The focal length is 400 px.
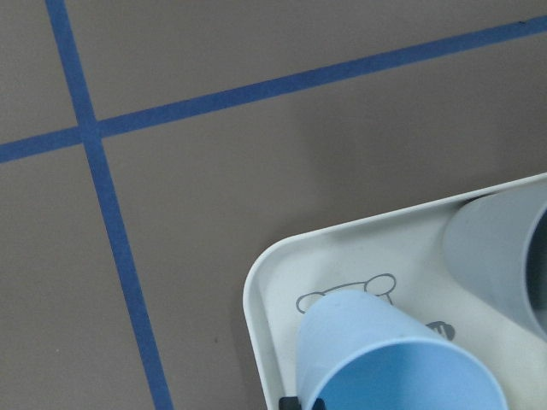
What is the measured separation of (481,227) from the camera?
0.638 ft

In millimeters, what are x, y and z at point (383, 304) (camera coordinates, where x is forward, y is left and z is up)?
(213, -59, -52)

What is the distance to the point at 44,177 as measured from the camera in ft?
0.719

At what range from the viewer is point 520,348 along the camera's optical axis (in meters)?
0.242

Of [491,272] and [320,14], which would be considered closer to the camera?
[491,272]

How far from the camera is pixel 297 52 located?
0.231 meters

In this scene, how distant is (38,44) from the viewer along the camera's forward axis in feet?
0.718

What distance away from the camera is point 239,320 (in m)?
0.228

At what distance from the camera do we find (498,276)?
0.172 metres

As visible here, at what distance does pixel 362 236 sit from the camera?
23.2cm

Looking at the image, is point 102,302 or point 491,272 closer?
point 491,272

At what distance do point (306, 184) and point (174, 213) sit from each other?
7.7cm

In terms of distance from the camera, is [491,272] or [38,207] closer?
[491,272]

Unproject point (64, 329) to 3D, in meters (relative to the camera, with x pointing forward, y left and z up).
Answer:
(0.220, 0.116, -0.068)

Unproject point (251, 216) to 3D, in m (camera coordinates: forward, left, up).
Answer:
(0.229, 0.013, -0.005)

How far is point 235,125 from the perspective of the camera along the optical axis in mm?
228

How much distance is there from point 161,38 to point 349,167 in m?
0.131

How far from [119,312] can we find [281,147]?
131 mm

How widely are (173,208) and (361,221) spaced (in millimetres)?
106

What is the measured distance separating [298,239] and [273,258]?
0.061 ft

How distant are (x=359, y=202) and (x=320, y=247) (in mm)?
35
